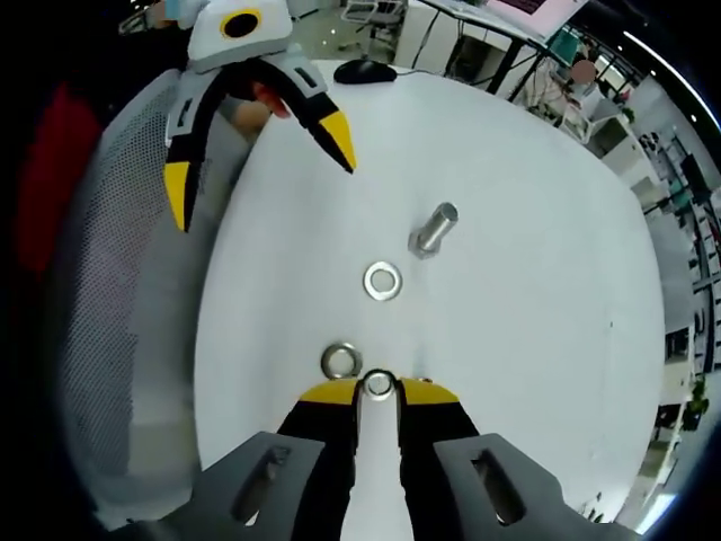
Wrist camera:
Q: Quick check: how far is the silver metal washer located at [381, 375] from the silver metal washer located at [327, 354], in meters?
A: 0.078 meters.
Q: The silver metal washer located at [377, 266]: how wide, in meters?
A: 0.034 meters.
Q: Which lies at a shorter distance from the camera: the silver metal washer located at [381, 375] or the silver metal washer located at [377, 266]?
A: The silver metal washer located at [381, 375].
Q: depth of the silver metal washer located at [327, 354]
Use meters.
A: 0.193 meters.
